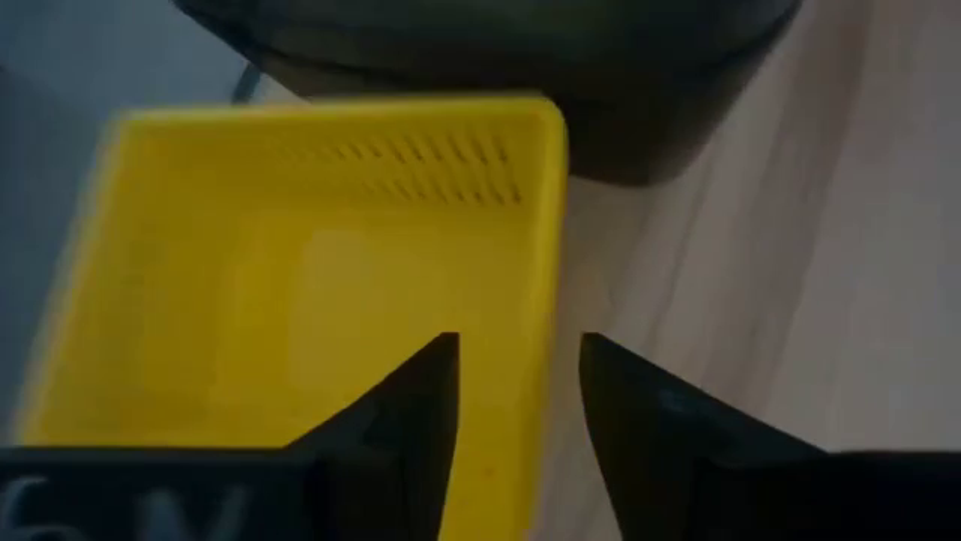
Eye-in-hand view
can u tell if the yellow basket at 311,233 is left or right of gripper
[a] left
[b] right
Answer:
[a] left
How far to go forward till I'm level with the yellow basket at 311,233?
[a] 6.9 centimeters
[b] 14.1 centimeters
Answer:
[b] 14.1 centimeters
